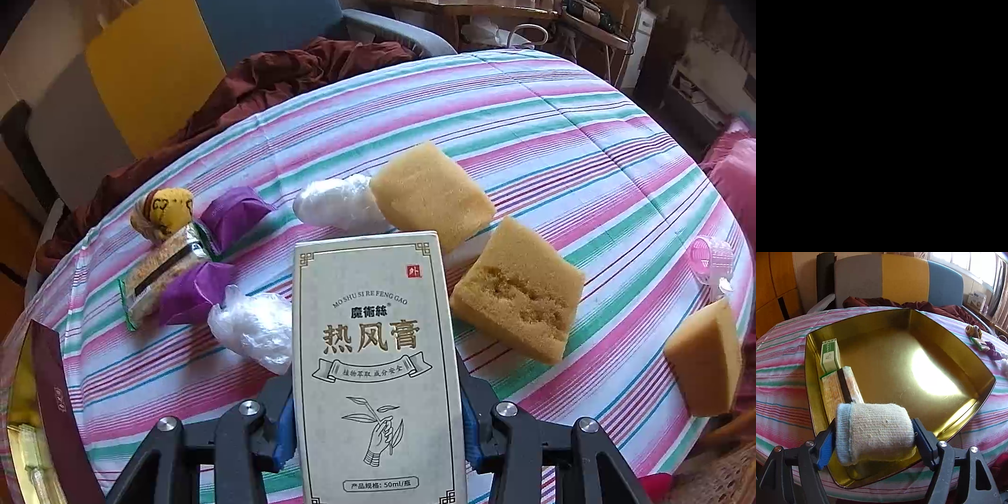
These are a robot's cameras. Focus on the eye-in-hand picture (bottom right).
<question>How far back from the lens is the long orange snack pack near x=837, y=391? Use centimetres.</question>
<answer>15.4</answer>
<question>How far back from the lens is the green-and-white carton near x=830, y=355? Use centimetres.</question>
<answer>18.8</answer>
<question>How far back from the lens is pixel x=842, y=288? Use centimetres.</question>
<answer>72.3</answer>
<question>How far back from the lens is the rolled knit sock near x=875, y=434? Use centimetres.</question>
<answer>8.4</answer>
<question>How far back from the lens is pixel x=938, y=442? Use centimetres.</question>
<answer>7.1</answer>
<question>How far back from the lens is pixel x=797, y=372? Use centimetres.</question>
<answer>20.9</answer>
